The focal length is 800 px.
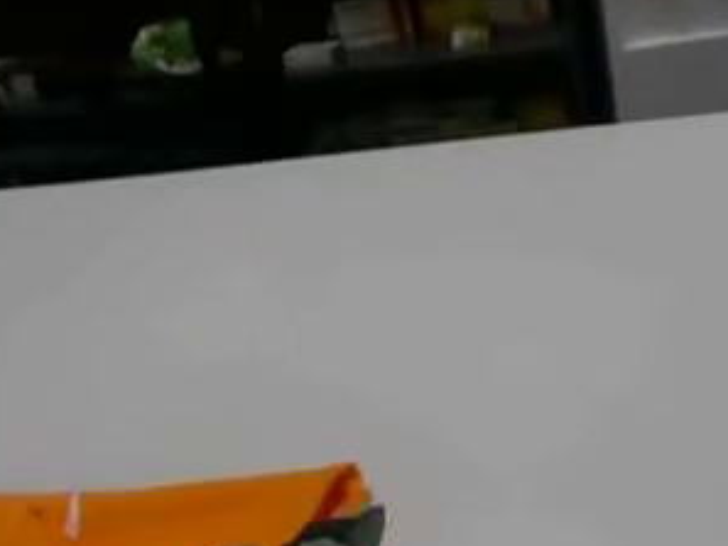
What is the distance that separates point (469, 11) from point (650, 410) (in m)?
1.674

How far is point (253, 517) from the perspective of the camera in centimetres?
40.2

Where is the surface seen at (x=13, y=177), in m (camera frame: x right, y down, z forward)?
(-0.519, -0.141, 1.355)

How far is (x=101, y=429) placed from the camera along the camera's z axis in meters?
0.515

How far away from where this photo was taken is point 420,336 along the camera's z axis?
490 mm

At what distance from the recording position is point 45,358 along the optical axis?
604 mm

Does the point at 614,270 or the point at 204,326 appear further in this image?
the point at 204,326

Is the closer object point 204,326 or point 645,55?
point 204,326

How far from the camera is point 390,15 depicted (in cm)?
199.0

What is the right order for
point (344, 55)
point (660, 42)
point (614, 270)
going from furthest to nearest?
point (344, 55)
point (660, 42)
point (614, 270)

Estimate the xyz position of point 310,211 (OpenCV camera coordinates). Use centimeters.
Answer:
(-4.0, -4.8, 66.7)

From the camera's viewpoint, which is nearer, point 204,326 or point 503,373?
point 503,373

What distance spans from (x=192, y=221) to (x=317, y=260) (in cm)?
15.9

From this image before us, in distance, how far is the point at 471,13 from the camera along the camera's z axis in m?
1.904

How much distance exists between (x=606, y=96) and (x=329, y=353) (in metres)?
1.422

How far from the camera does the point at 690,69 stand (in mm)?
1579

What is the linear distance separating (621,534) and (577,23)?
5.101ft

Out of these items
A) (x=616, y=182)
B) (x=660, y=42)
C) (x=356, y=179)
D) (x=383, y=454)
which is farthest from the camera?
(x=660, y=42)

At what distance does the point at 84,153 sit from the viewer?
1.372 metres

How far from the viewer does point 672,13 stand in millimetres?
1547

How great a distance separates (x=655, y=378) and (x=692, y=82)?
1.384 meters

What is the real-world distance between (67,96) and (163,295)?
1.810 meters

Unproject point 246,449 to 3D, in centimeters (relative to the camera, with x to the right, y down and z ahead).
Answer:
(-6.3, 9.7, 45.7)
